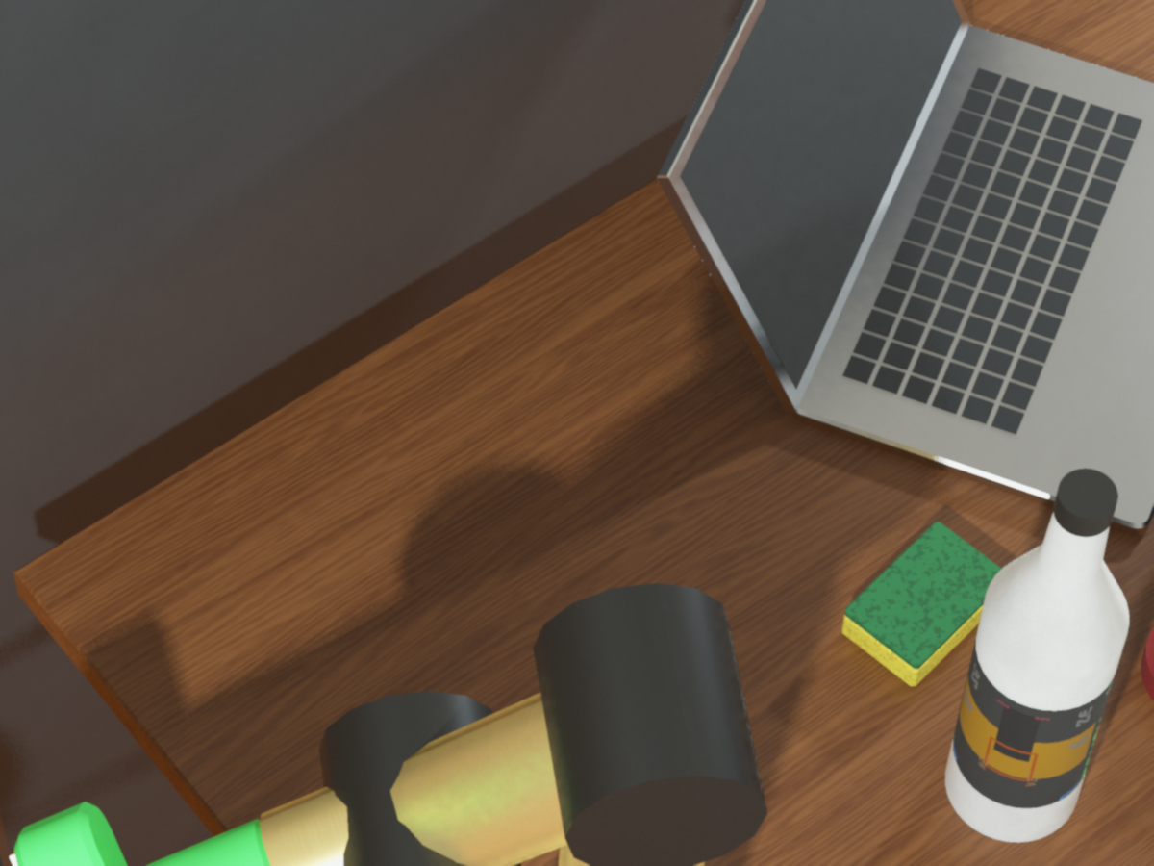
Q1. Find the depth of the laptop at (934, 239). Answer in feet. Tell me briefly.
A1. Roughly 7.1 feet.

Q2. The bottle at (1041, 673) — depth in feet? Answer in a sentence.
A2. I'd estimate 5.9 feet.

Q3. What's the distance from my viewpoint to the sponge at (921, 603) in feet? Tell me briefly.
A3. Estimated at 6.6 feet.

Q4. I need to know: is the spot at pixel (382, 97) over 10 feet from the camera?
A4. Nope.

